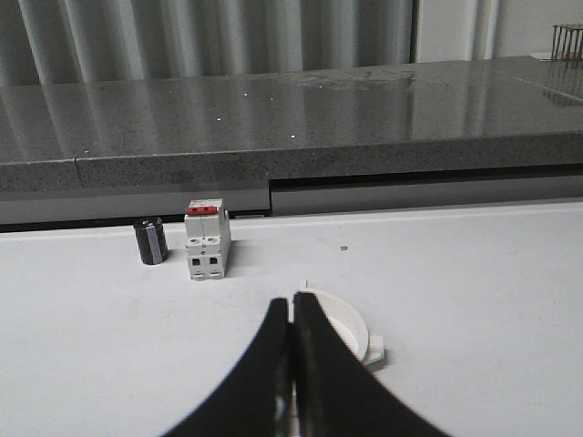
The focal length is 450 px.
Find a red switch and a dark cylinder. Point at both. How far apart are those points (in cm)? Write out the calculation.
Red switch: pixel (207, 238), depth ≈ 45.5 cm
Dark cylinder: pixel (149, 241), depth ≈ 47.8 cm
Difference in the image plane ≈ 6.5 cm
Depth difference = 47.8 - 45.5 = 2.3 cm
Total distance = √(difference in the image plane² + depth difference²) = √(6.5² + 2.3²) = 6.9 cm
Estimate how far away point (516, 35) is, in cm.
106.8
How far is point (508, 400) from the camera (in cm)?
31.1
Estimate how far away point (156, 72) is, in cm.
108.7
